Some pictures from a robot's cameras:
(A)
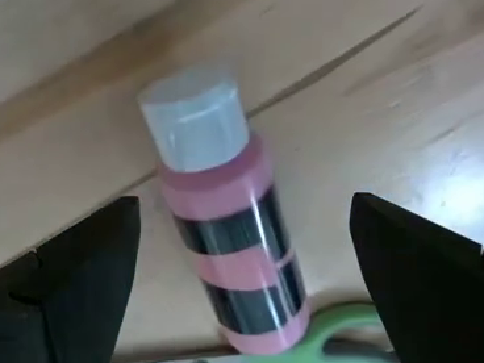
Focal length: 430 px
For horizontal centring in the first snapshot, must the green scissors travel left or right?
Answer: left
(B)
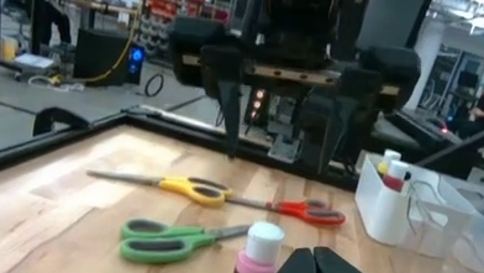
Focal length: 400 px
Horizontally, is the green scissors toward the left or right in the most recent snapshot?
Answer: left
